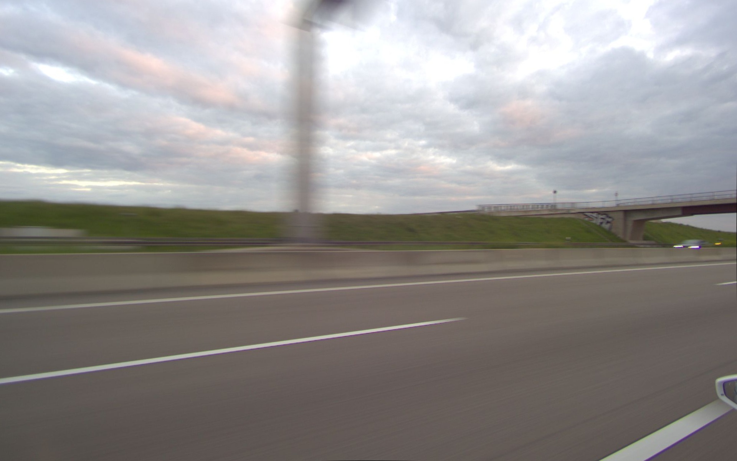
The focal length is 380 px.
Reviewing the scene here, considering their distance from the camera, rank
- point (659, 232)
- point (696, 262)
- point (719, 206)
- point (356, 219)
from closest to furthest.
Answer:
1. point (696, 262)
2. point (356, 219)
3. point (719, 206)
4. point (659, 232)

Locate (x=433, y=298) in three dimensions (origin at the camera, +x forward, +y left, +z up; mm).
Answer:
(8348, -1373, -1378)

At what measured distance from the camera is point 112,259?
8.09 metres

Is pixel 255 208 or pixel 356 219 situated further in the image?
pixel 356 219

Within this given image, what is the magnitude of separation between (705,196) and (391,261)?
206 ft

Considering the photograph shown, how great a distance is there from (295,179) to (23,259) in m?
6.22

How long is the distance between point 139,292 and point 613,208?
7236 cm

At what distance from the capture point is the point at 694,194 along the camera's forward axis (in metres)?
54.5

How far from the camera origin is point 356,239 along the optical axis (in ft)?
118

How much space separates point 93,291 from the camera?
7.79 m

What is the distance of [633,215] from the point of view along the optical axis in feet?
200

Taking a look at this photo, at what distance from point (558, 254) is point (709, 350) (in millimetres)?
11600

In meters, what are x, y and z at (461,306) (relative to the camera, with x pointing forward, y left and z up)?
(7.56, -1.81, -1.41)

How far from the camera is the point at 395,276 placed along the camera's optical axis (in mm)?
11603

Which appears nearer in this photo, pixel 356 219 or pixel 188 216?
pixel 188 216

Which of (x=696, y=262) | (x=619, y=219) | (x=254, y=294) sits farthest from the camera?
(x=619, y=219)

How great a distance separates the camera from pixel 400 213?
4486cm

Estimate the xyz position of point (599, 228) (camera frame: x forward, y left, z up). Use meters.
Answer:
(62.31, -37.68, 0.83)

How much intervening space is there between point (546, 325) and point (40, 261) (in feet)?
31.4

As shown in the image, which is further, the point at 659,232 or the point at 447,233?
the point at 659,232

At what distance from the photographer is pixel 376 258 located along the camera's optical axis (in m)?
11.5

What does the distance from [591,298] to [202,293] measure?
29.1ft

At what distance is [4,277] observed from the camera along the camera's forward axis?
7194 millimetres
